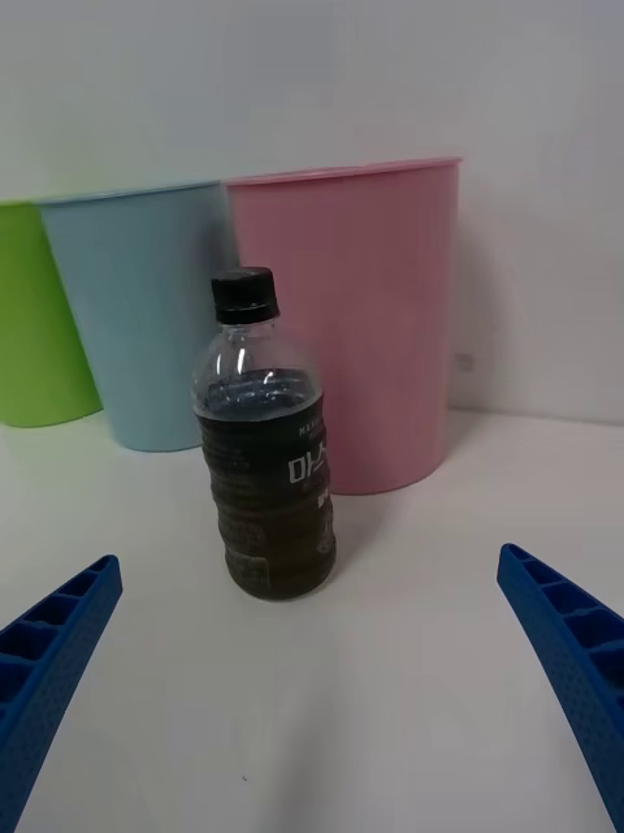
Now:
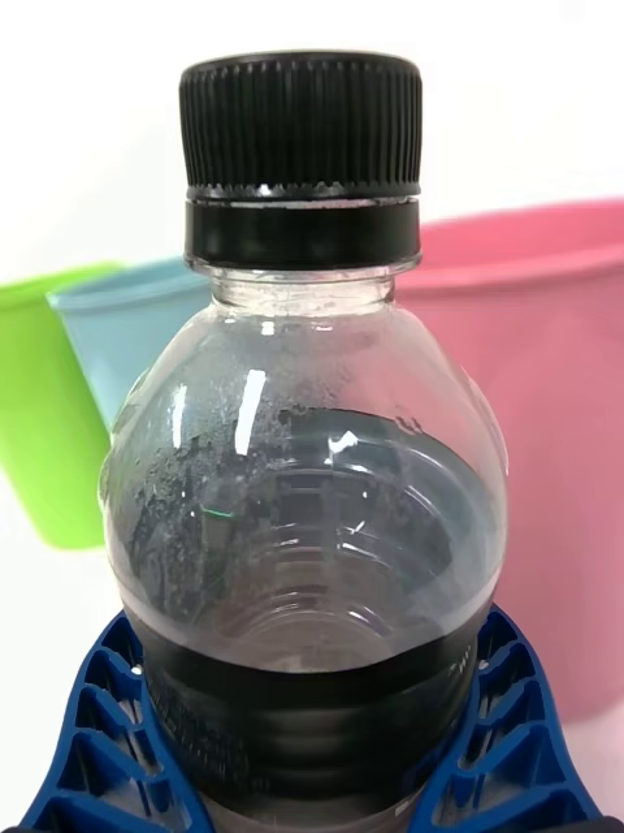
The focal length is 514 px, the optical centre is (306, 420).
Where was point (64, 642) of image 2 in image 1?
[20, 472]
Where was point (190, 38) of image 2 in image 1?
out of view
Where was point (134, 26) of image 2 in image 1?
out of view
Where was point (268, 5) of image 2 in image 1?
out of view
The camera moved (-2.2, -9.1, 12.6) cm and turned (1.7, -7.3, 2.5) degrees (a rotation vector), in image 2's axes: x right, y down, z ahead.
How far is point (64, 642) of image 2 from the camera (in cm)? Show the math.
Same point in image 1: (20, 472)
Lens distortion: small
With the camera's turn undone = (20, 472) rotated by (-1.7, 7.3, -2.5) degrees = (102, 494)
Disparity in y = 494 - 642 = -148 px
Pixels from centre = 494 - 420 = 74 px
Depth = (focal length * move down - pixels from centre * move ahead) / disparity = (514 * (-9.1) - 74 * 12.6) / (-148) = (-4677.4 - 932.4) / (-148) = -5609.8 / (-148) = 37.9 cm
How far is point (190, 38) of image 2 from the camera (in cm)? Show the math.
Same point in image 1: out of view, so can't triangulate
Depth: about 35.2 cm
